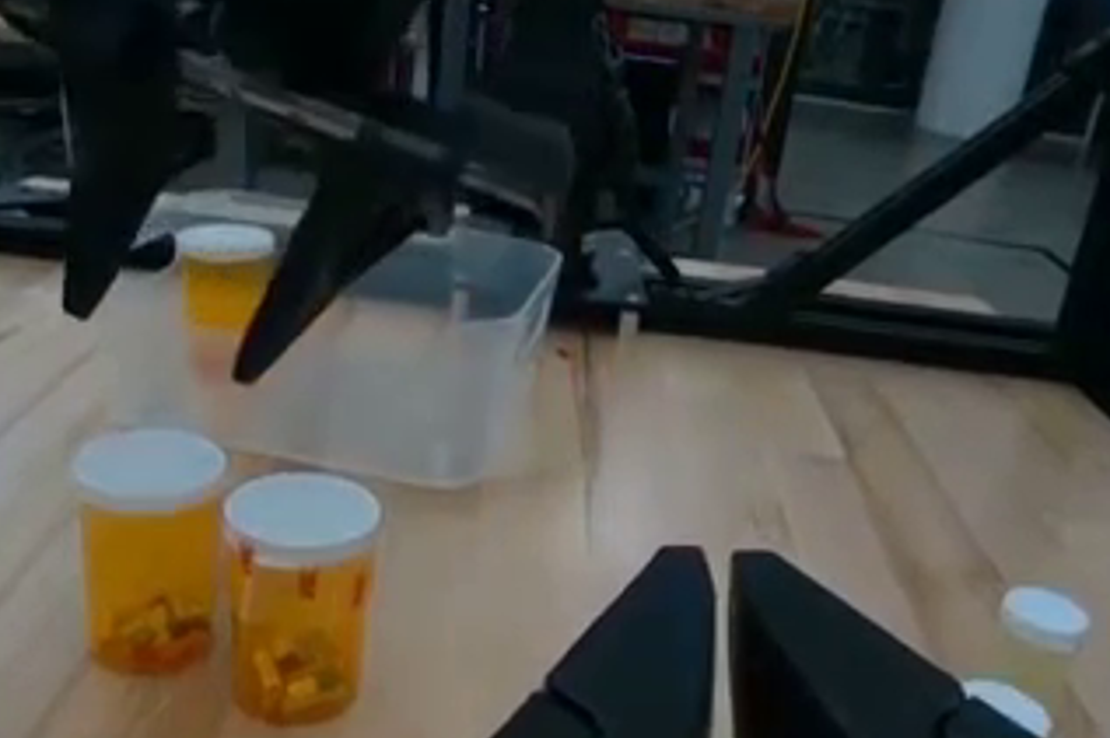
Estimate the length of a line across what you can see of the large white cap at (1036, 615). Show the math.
Real size ≈ 2.7 cm
Edge pixels: (1001, 604), (1088, 632)
Apparent size = √((1088 − 1001)² + (632 − 604)²) = 91 px
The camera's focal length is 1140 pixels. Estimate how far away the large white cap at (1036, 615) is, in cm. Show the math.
Distance = focal length × real size / apparent size = 1140 × 2.7 / 91 = 33.8 cm
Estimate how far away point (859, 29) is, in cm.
484.8
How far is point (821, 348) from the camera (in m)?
0.773
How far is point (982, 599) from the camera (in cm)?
49.5
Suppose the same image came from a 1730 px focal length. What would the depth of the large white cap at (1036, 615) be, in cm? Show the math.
Distance = focal length × real size / apparent size = 1730 × 2.7 / 91 = 51.3 cm
